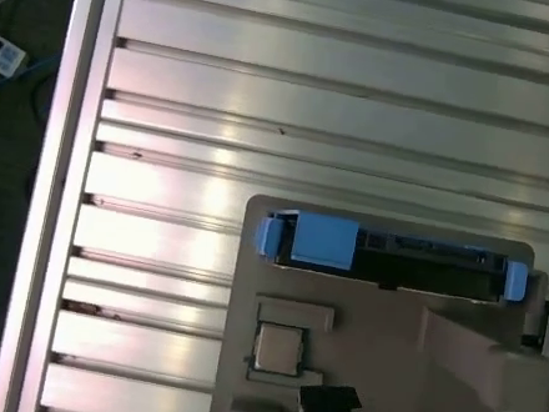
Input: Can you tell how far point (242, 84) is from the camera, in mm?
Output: About 374 mm from the camera.
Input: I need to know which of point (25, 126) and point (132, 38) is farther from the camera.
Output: Probably point (25, 126).
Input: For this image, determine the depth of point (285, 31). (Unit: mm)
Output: Around 375 mm.
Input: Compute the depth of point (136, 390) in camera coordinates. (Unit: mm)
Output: The camera is 363 mm from point (136, 390).
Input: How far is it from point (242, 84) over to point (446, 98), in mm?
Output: approx 154 mm
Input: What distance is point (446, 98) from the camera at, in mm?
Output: I'd estimate 371 mm.
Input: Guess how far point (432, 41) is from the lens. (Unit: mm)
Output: Its depth is about 373 mm.
